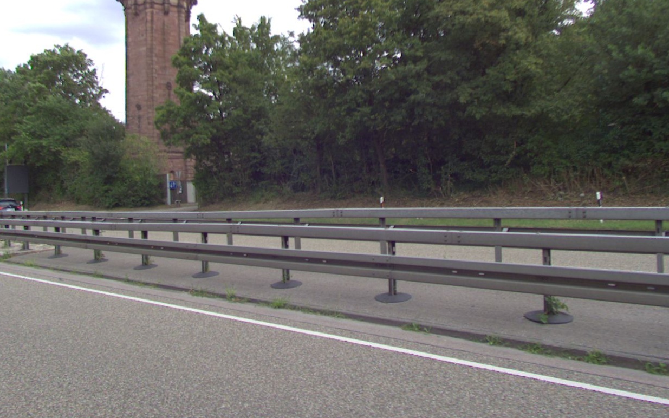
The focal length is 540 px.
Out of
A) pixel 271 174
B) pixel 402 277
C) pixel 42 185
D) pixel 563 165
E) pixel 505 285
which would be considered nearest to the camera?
pixel 505 285

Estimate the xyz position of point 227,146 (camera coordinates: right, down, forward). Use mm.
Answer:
(-6869, -3878, 33986)

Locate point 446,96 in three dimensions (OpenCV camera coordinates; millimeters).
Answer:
(4778, -4760, 23840)

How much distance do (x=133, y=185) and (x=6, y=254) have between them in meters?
31.3

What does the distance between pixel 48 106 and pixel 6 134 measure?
773cm

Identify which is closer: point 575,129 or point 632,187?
point 632,187

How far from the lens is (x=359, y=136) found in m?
27.7

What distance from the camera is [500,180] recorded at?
24.4 m

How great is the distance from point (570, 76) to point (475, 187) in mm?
5954

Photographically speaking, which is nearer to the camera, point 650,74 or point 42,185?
point 650,74

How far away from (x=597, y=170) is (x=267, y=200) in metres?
17.6

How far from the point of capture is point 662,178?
21.2 metres

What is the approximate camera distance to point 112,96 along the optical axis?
59.3 metres

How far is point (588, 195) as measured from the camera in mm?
22223

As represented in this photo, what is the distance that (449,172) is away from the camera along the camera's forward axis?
25.5 metres

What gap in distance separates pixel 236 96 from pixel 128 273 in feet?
85.1

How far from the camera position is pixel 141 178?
4660 centimetres

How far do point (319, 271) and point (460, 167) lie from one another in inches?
751

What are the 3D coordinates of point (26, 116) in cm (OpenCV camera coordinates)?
(-3372, -983, 5623)

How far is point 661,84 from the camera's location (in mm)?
21310

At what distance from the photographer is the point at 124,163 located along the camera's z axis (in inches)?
1863

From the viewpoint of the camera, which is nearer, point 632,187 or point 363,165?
point 632,187

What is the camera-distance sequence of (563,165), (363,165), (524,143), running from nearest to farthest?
(563,165)
(524,143)
(363,165)
